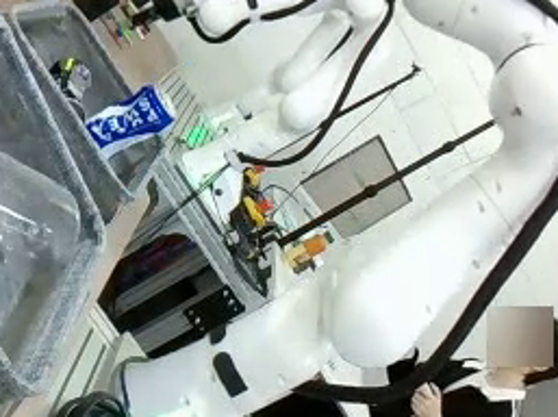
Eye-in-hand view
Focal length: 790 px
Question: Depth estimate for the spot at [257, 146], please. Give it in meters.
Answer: Looks like 2.092 meters.

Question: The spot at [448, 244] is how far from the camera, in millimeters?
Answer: Approximately 861 millimeters.

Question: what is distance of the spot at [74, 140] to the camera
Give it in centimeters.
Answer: It's 69.5 centimeters away.

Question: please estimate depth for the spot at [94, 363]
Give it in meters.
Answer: Close to 0.975 meters.

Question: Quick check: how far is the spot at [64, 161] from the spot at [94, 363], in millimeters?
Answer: Approximately 432 millimeters.

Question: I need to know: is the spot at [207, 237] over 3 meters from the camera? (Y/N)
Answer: N

